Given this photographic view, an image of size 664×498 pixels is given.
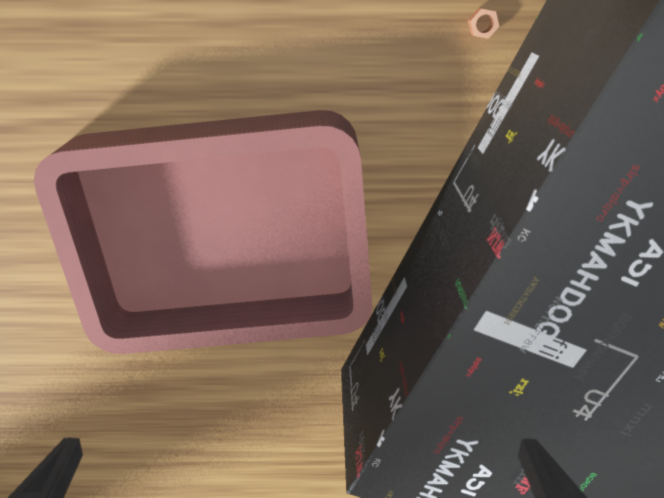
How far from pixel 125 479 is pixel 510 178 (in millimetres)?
267

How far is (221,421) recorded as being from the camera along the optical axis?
1.017 feet

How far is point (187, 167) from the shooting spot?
0.244 meters

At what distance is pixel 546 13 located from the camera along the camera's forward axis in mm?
214

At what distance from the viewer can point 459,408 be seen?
207 millimetres

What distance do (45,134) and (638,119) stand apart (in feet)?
0.710

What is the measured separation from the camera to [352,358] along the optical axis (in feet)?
0.928

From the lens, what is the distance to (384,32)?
0.736 ft

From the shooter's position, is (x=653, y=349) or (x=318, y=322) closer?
(x=653, y=349)

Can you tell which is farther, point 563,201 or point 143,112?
point 143,112

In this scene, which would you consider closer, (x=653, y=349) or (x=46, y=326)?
(x=653, y=349)

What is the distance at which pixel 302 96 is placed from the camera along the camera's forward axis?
23.5 centimetres

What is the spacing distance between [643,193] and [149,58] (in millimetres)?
180

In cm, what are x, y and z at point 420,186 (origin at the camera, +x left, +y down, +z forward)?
(-3.8, -2.7, 25.2)

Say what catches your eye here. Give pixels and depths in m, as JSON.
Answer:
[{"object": "tray", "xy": [211, 231], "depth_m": 0.257}, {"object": "nut", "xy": [492, 26], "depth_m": 0.220}, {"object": "box", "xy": [531, 283], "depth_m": 0.185}]

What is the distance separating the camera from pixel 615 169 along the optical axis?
0.552 feet

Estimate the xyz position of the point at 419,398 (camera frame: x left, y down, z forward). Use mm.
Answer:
(-30, 52, 205)

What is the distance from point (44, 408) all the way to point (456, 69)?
0.261 meters
